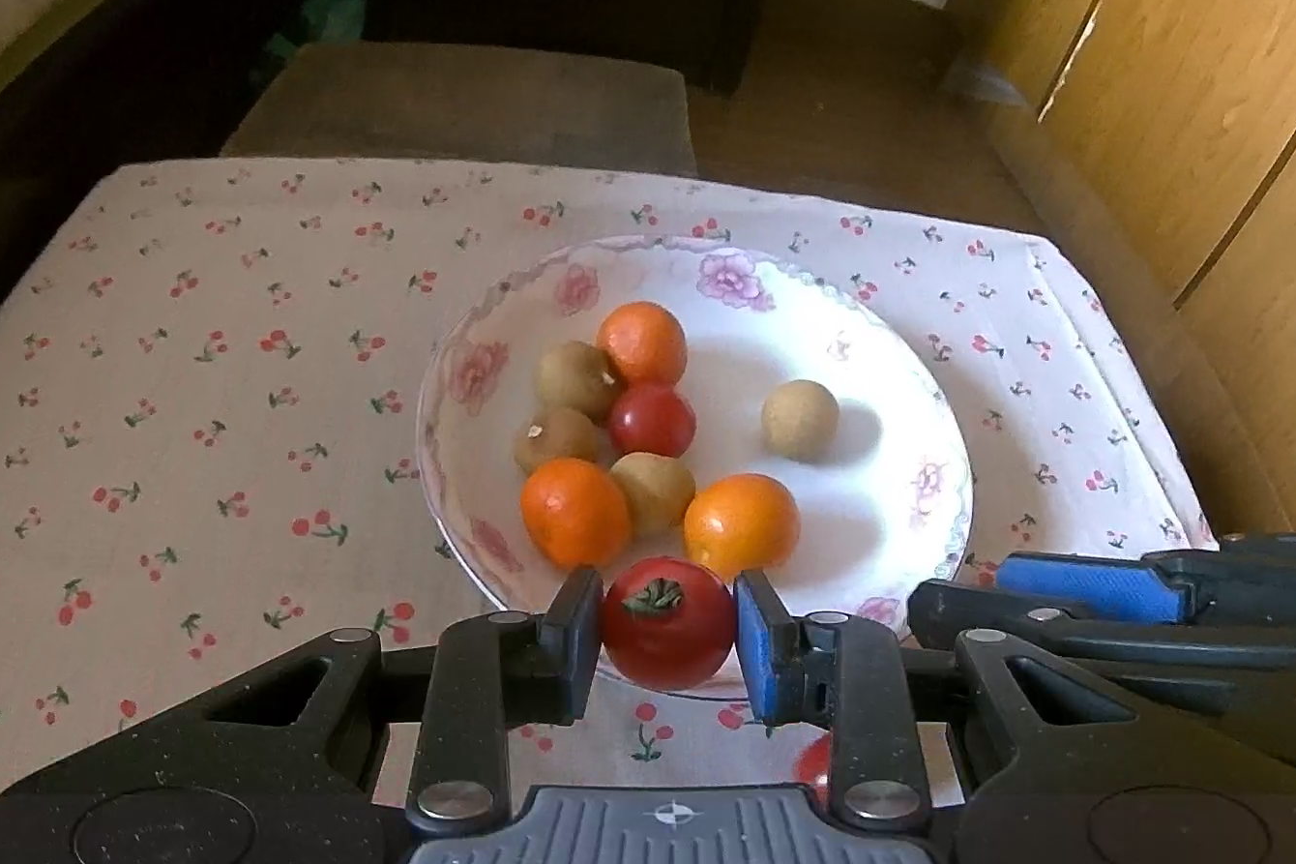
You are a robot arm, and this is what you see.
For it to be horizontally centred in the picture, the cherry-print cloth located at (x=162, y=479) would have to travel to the right.
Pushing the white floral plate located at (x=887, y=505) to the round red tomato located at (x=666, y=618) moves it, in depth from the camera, closer
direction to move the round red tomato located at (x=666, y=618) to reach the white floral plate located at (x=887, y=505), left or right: right
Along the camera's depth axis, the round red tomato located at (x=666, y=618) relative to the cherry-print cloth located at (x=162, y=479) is closer.
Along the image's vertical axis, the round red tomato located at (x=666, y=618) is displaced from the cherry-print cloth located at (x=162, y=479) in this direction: down.
